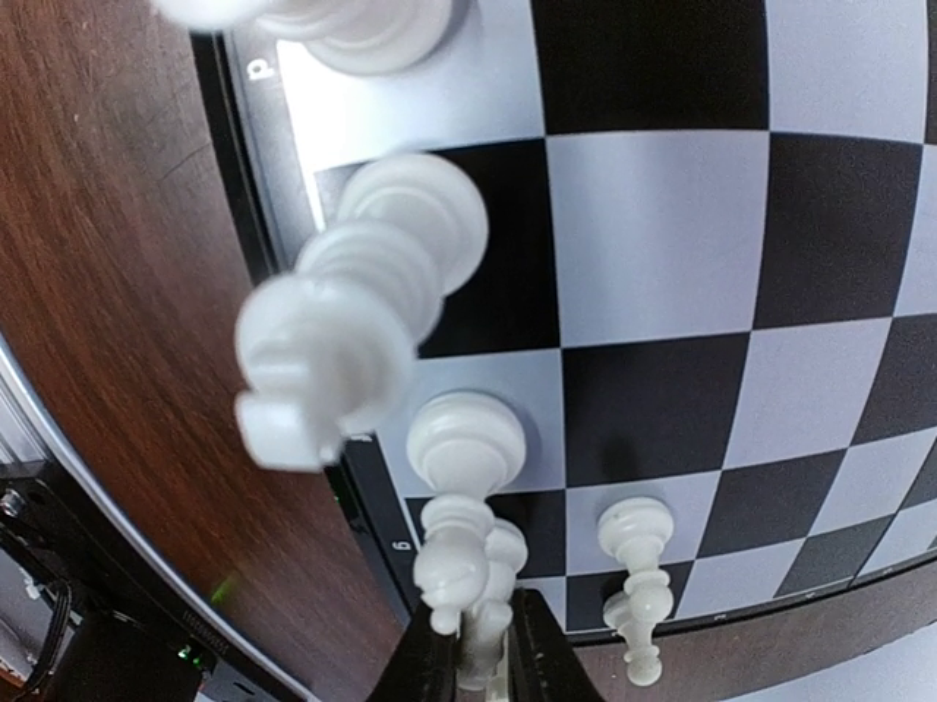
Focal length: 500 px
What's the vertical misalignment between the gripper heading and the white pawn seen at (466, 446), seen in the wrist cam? up: 4.4 centimetres
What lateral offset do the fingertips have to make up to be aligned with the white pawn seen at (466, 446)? left: 0.3 centimetres
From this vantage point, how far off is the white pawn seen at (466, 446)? ~7.4 centimetres
